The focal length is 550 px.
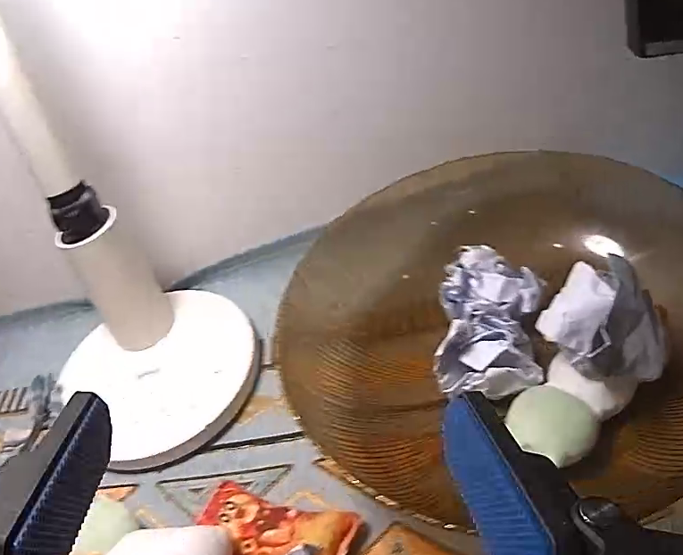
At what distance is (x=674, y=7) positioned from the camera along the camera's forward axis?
0.766ft

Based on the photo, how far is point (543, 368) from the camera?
29.7 centimetres

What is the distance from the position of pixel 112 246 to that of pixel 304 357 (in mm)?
150

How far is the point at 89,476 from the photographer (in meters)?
0.089

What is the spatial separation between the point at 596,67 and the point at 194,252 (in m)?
0.353

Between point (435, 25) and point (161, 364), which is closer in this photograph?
point (435, 25)

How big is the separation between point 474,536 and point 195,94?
32.4 cm

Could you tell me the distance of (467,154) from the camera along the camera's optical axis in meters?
0.404

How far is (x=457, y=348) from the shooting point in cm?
29.1

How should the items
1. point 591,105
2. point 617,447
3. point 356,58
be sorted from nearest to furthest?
point 617,447 < point 356,58 < point 591,105

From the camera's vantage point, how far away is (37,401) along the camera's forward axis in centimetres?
34.8

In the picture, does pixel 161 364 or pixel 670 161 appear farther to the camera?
pixel 670 161

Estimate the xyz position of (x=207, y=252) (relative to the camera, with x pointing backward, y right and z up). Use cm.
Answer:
(-43.6, -10.8, 2.0)

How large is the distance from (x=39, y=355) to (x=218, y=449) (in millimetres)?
217

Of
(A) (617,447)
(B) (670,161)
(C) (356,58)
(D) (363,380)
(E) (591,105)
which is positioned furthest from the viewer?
(B) (670,161)

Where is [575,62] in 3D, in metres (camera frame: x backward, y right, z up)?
(-0.362, 0.179, 0.157)

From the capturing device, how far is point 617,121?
39.4 centimetres

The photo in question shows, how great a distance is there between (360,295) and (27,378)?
0.294m

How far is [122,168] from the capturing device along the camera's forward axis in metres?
0.381

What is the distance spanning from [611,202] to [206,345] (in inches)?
11.52

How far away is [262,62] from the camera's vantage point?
34.7 centimetres

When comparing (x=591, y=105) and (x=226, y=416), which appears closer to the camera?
(x=226, y=416)

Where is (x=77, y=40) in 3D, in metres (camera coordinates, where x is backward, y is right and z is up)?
(-0.317, -0.176, 0.162)
